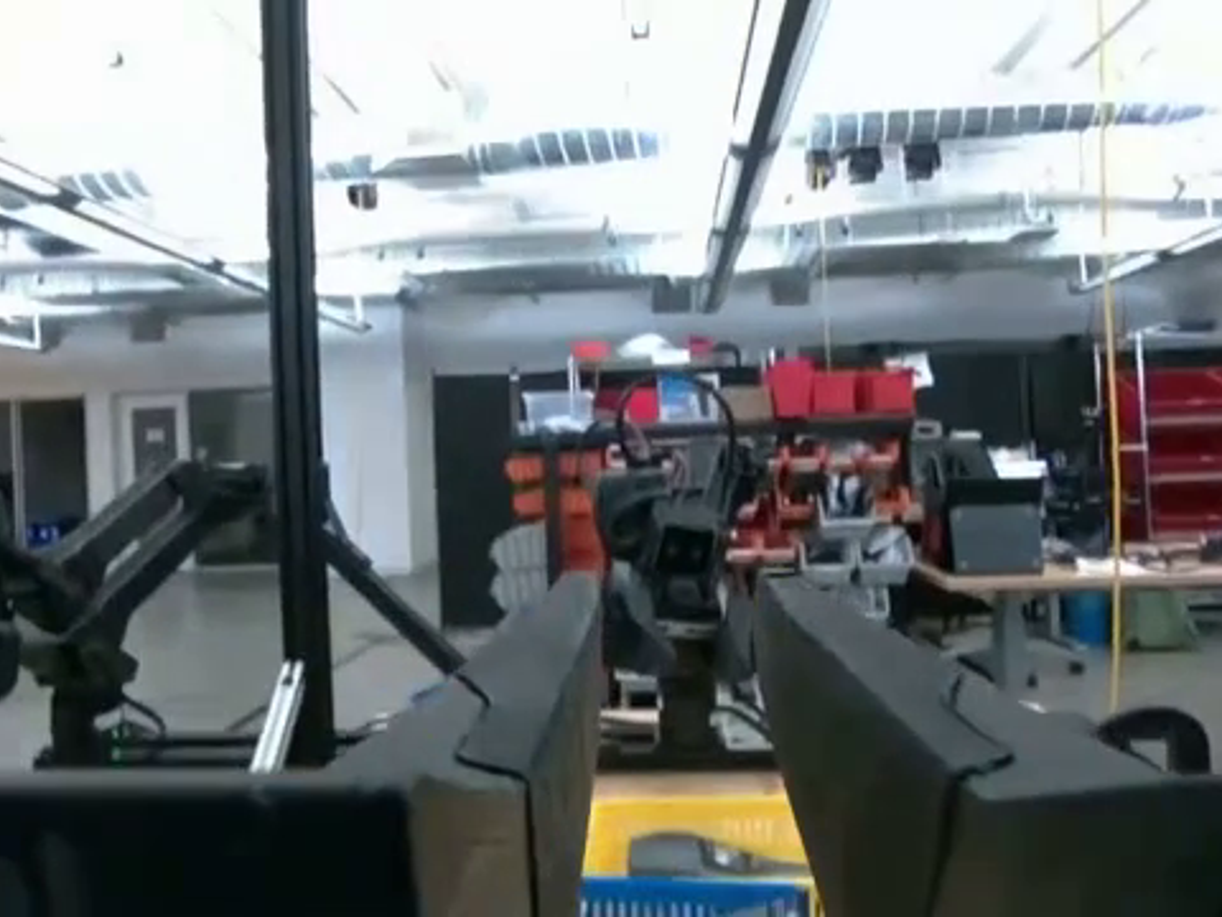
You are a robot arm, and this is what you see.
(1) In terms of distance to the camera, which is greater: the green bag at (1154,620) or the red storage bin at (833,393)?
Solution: The green bag
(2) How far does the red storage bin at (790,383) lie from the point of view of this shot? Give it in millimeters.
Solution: ~2362 millimetres
